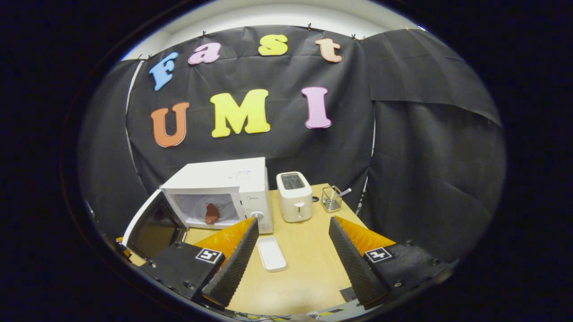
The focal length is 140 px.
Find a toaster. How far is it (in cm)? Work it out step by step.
Location: (295, 190)
Edge pixels: (279, 198), (311, 194)
Size in pixels = sqrt((311 - 279)^2 + (198 - 194)^2) = 32 px
Physical size: about 12.6 cm
Distance from the camera = focal length * physical size / size in pixels = 140 * 12.6 / 32 = 55.1 cm
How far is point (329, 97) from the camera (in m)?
0.80
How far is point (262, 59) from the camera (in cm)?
66.5
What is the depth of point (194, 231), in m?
0.45
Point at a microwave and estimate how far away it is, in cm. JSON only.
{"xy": [225, 184], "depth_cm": 42.1}
